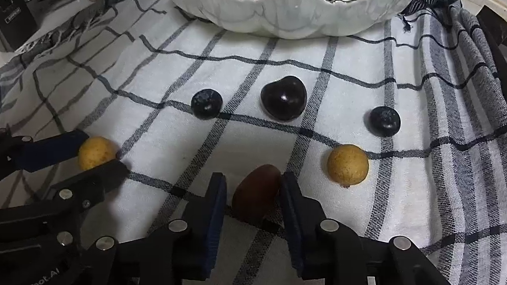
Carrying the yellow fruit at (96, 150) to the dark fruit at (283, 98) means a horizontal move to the right in the frame.
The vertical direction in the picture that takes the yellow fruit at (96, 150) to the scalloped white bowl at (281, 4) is up.
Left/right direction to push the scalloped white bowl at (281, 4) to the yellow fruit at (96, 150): left.
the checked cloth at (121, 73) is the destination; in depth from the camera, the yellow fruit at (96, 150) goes farther
